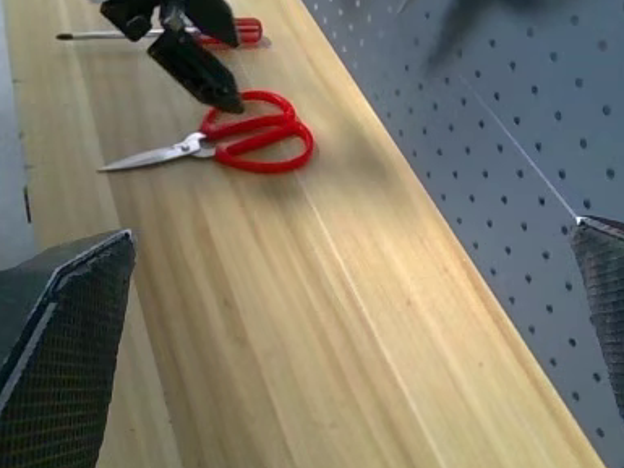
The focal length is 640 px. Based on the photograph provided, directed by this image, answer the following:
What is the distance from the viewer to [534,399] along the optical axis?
403mm

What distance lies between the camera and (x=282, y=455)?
34.9 cm

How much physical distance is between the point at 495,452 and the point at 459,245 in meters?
0.155

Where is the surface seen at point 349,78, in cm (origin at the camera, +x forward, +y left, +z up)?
(58.0, -3.5, 14.3)

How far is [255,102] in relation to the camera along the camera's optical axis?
1.743ft

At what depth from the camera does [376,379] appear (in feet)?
1.276

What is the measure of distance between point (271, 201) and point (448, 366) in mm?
167

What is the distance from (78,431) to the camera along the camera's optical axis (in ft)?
0.252

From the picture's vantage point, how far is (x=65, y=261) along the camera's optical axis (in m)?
0.078

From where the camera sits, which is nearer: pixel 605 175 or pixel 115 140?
pixel 605 175

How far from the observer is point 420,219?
19.01 inches

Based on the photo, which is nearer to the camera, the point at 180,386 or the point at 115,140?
the point at 180,386

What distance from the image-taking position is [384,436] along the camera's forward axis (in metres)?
0.367

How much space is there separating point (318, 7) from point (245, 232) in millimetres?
288

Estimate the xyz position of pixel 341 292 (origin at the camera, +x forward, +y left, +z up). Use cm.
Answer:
(42.5, -2.0, -3.8)

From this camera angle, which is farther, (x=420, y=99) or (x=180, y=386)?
(x=420, y=99)

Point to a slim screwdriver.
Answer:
(250, 29)

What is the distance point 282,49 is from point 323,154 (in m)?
0.141
